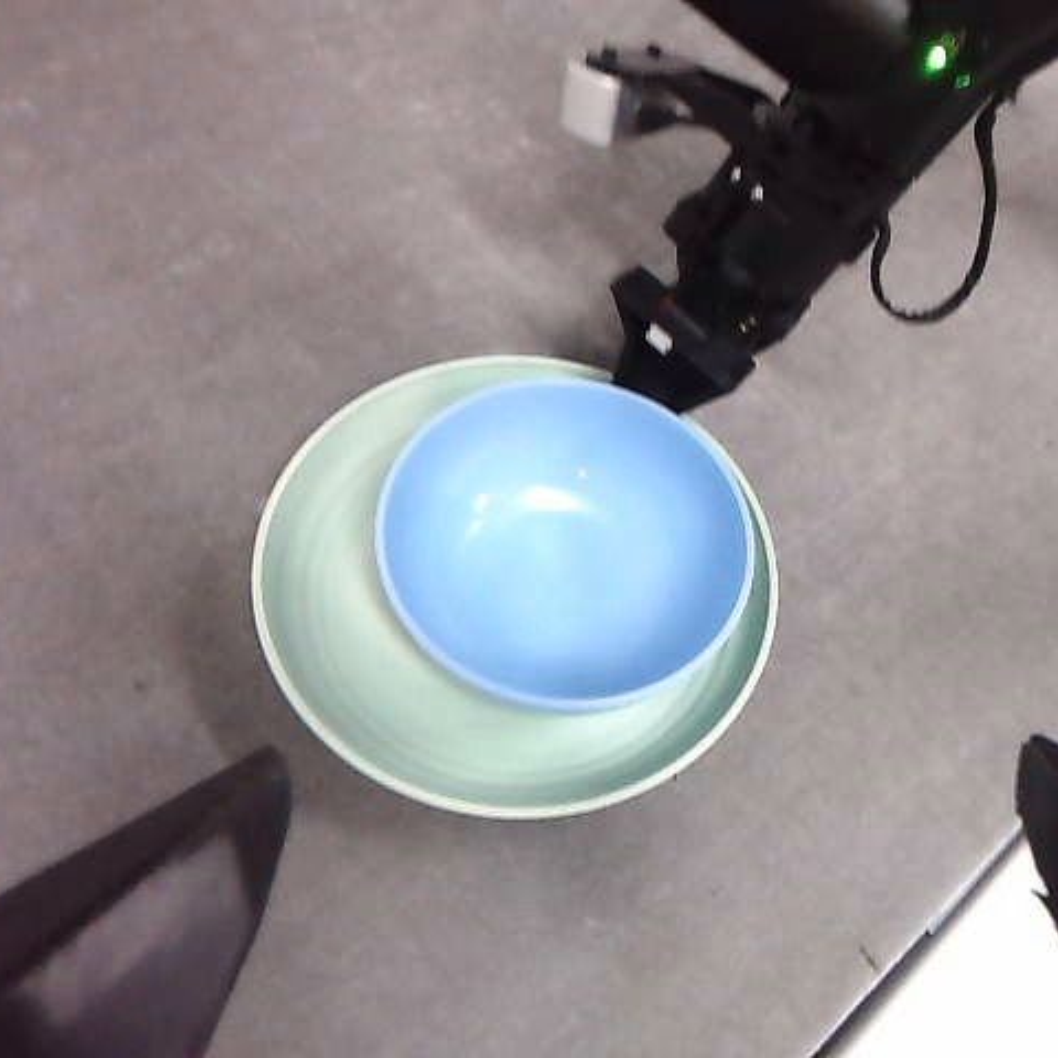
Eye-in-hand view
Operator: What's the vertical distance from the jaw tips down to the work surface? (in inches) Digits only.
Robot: 9.9
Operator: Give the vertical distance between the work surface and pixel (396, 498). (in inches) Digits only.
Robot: 2.2
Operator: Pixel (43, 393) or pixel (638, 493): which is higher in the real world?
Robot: pixel (638, 493)
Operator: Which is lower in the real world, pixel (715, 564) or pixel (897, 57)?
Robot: pixel (715, 564)
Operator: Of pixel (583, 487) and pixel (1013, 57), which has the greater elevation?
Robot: pixel (1013, 57)
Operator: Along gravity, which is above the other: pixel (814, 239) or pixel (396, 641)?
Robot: pixel (814, 239)
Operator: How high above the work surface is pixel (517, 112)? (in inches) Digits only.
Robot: 0.0
